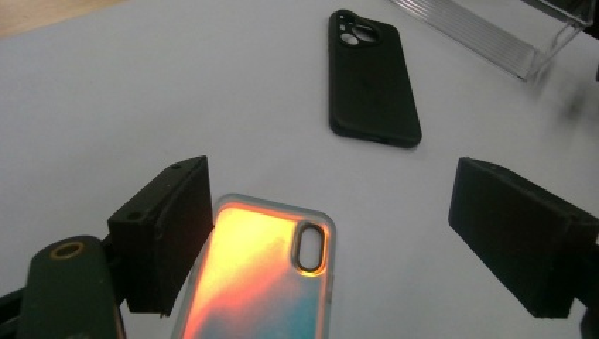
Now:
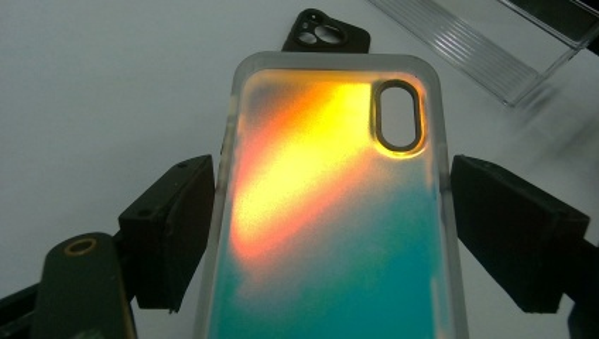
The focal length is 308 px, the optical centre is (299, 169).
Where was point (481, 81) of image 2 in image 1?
[494, 61]
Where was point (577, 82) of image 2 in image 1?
[565, 52]
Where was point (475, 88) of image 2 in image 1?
[492, 68]
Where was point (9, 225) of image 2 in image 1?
hidden
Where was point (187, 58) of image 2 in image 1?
[250, 73]
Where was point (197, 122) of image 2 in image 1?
[285, 134]
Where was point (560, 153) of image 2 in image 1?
[572, 116]
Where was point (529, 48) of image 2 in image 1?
[520, 26]
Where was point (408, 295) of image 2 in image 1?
out of view
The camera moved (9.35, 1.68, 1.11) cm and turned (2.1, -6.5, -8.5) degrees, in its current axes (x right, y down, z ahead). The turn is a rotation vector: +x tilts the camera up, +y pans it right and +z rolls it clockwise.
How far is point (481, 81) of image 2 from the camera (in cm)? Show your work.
Same point in image 1: (494, 61)
Lens distortion: small
Corrected for the turn = (494, 61) rotated by (-2.1, 6.5, 8.5) degrees = (559, 100)
Parallax in x = 559 - 481 = 78 px
Pixels from centre = 559 - 299 = 260 px
Depth = (focal length * move right - pixels from centre * move ahead) / parallax = (308 * 9.35 - 260 * 1.11) / 78 = (2879.8 - 288.6) / 78 = 2591.2 / 78 = 33.2 cm
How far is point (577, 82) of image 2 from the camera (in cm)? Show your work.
Same point in image 1: (565, 52)
Lens distortion: small
Corrected for the turn = (565, 52) rotated by (-2.1, 6.5, 8.5) degrees = (645, 99)
Parallax in x = 645 - 577 = 68 px
Pixels from centre = 645 - 299 = 346 px
Depth = (focal length * move right - pixels from centre * move ahead) / parallax = (308 * 9.35 - 346 * 1.11) / 68 = (2879.8 - 384.06) / 68 = 2495.74 / 68 = 36.7 cm
